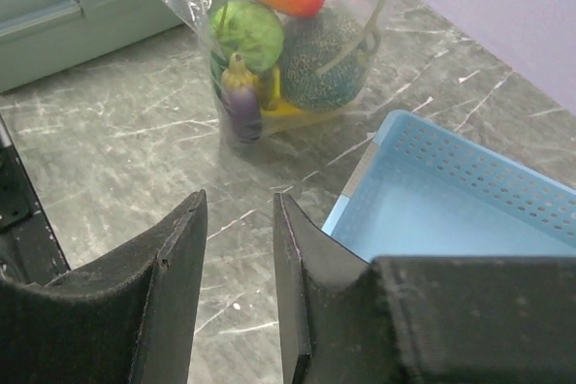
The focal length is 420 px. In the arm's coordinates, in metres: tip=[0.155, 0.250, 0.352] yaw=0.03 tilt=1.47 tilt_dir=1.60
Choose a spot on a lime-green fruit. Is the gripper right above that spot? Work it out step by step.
Lime-green fruit: pixel (247, 29)
Going straight down, the gripper lands at: (246, 356)
Offset right in the picture ≈ -0.002 m
Offset up in the picture ≈ 0.249 m
Picture right, in the arm's axes = (cos(yaw), sin(yaw)) = (cos(0.03), sin(0.03)) = (1.000, 0.030)
Picture up, in the arm's axes = (-sin(yaw), cos(yaw)) = (-0.030, 1.000)
Move = offset right × picture right + offset up × picture up = -0.002 × (1.000, 0.030) + 0.249 × (-0.030, 1.000) = (-0.009, 0.249) m
Target = tip + move = (0.155, 0.250) + (-0.009, 0.249) = (0.146, 0.499) m
Length of the move = √((-0.009)² + 0.249²) = 0.249 m
Lined up (within 0.02 m)? 0.249 ≥ 0.02, so no
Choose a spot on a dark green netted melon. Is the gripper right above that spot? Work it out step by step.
Dark green netted melon: pixel (319, 92)
Going straight down, the gripper lands at: (246, 356)
Offset right in the picture ≈ 0.080 m
Offset up in the picture ≈ 0.252 m
Picture right, in the arm's axes = (cos(yaw), sin(yaw)) = (cos(0.03), sin(0.03)) = (1.000, 0.030)
Picture up, in the arm's axes = (-sin(yaw), cos(yaw)) = (-0.030, 1.000)
Move = offset right × picture right + offset up × picture up = 0.080 × (1.000, 0.030) + 0.252 × (-0.030, 1.000) = (0.072, 0.254) m
Target = tip + move = (0.155, 0.250) + (0.072, 0.254) = (0.227, 0.504) m
Length of the move = √(0.072² + 0.254²) = 0.264 m
Lined up (within 0.02 m)? 0.264 ≥ 0.02, so no
